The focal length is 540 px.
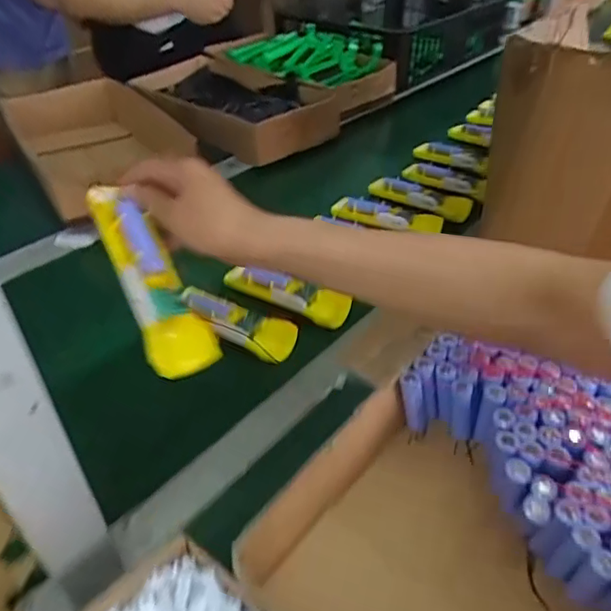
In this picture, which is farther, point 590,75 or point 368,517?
point 590,75

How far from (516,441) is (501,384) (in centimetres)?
5.5

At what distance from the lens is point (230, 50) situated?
3.613 ft

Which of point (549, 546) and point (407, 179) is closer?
point (549, 546)

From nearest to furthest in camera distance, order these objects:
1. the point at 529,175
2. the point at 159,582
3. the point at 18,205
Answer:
the point at 159,582, the point at 529,175, the point at 18,205

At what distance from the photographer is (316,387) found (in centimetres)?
55.5

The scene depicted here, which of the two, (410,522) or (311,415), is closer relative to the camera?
(410,522)

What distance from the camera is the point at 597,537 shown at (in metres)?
0.360

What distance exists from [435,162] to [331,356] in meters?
0.437

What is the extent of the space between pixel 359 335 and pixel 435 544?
22.3 centimetres

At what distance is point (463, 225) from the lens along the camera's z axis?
75.5 cm

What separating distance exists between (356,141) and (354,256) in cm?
64.0

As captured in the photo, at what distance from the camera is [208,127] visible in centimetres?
88.7

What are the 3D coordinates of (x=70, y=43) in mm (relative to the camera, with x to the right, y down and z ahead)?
(-593, -660, 1365)

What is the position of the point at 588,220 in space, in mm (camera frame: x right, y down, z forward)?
(301, -91, 575)

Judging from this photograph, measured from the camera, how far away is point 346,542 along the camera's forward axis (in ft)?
1.384

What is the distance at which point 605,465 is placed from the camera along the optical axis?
0.399 meters

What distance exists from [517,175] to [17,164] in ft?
2.732

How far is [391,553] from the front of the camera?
0.419m

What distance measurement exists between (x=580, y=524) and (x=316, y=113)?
66.2 cm

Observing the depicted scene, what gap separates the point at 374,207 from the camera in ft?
2.441

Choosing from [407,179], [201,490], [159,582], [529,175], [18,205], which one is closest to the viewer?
[159,582]

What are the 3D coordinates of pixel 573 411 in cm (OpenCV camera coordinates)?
(21.9, 8.7, 44.2)
